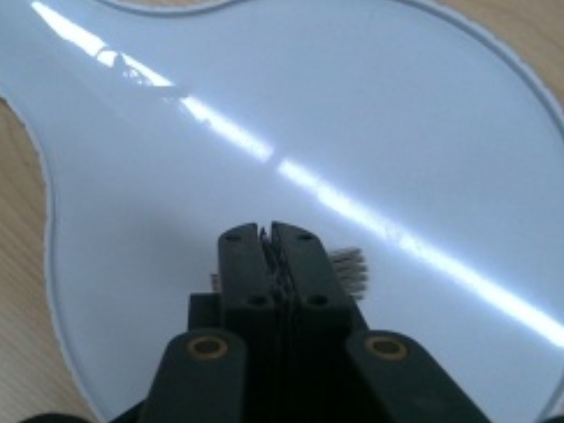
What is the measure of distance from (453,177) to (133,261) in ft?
0.334

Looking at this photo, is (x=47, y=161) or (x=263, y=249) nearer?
(x=263, y=249)

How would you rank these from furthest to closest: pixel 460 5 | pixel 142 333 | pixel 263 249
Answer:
pixel 460 5, pixel 142 333, pixel 263 249

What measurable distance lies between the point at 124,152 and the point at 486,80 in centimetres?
11.3

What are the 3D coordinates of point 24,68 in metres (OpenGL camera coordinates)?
(-0.083, 0.046, -0.155)

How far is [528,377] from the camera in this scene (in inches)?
6.17

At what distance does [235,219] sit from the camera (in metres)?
0.157

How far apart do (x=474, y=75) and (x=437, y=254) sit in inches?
2.18

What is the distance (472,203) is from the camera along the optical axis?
0.527ft

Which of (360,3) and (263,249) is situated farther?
(360,3)

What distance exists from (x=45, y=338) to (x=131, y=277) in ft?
0.136

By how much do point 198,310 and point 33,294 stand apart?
0.329ft

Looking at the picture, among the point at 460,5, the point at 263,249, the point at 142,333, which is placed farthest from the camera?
the point at 460,5

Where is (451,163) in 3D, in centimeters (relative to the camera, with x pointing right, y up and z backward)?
(5.1, 1.4, -16.1)

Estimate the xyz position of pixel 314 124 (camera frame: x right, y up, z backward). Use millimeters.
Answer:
(10, 27, -161)

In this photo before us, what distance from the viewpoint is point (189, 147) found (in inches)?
6.21

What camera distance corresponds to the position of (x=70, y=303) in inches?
5.96

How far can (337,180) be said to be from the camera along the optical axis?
16.0 cm

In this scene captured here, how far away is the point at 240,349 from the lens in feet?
0.232

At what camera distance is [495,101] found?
16.2 centimetres

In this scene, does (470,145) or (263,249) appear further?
(470,145)

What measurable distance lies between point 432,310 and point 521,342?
27 mm

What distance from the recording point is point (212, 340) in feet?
0.241
